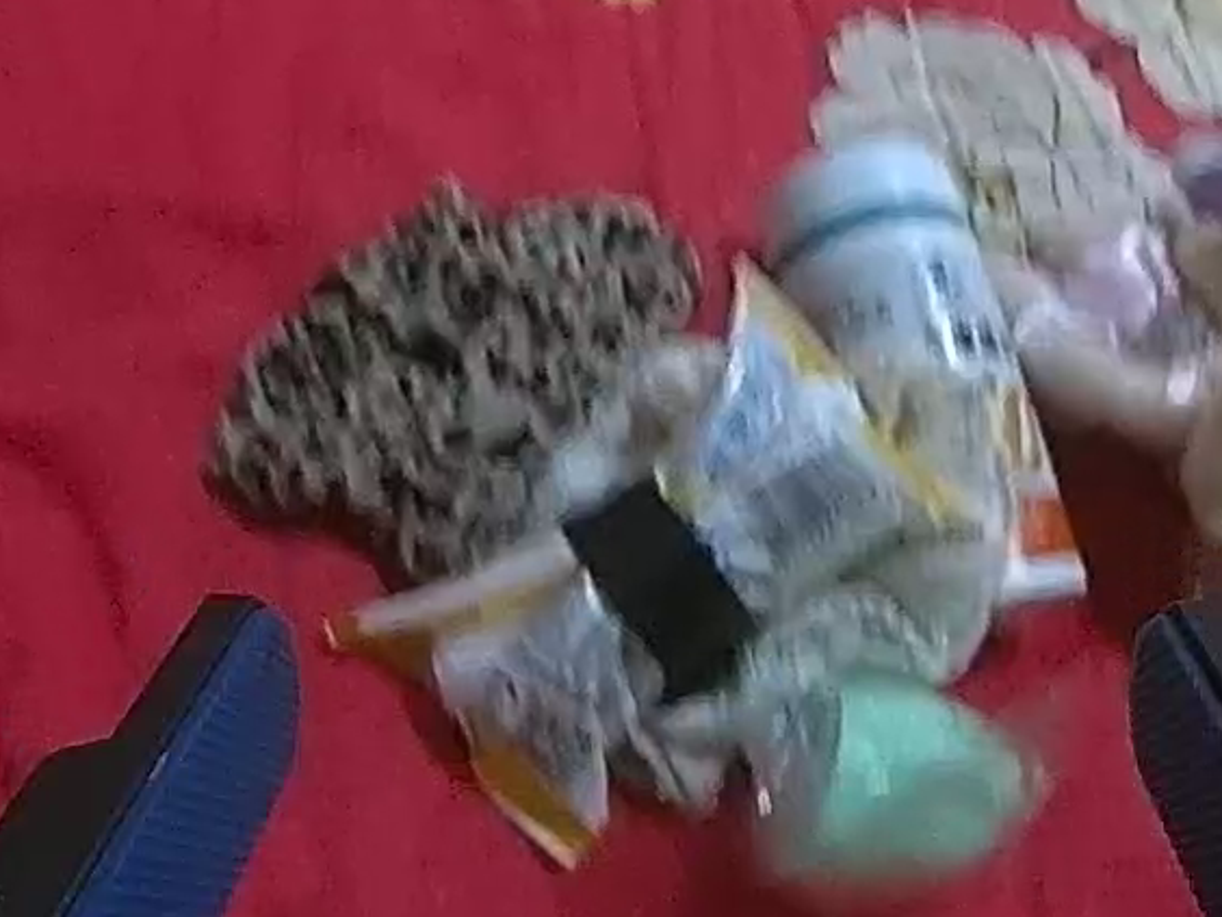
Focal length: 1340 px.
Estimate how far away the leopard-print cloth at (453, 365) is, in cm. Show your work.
True size: about 6.2 cm
Opposite edges: (326, 273), (564, 447)
Size in pixels = sqrt((564 - 326)^2 + (447 - 273)^2) = 295 px
Distance = focal length * true size / size in pixels = 1340 * 6.2 / 295 = 28.2 cm
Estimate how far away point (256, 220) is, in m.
0.29
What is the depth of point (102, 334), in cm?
26.2
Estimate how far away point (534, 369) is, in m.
0.27
